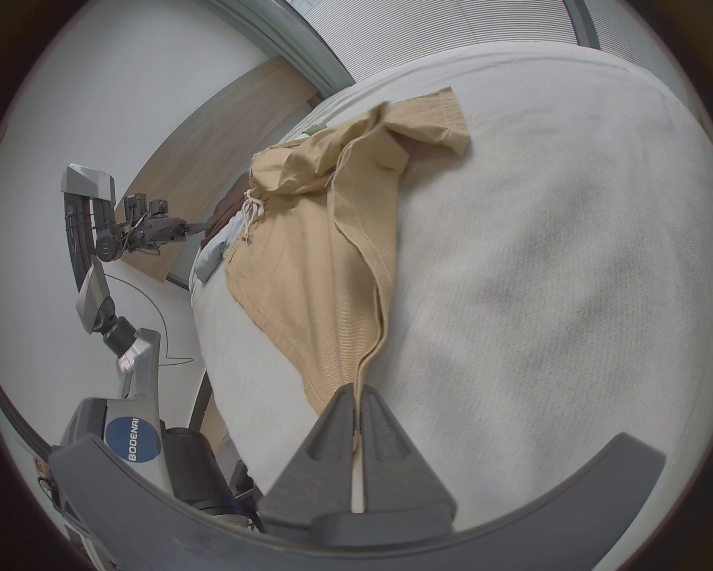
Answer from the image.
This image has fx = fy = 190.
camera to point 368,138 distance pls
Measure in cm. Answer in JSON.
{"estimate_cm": 12.6}
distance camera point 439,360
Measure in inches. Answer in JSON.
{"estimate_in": 3.7}
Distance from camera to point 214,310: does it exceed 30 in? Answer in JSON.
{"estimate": false}
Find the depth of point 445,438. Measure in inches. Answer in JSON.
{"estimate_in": 2.9}
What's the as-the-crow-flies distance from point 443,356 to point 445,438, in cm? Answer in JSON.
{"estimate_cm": 4.2}
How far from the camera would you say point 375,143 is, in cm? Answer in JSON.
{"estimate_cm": 13.2}
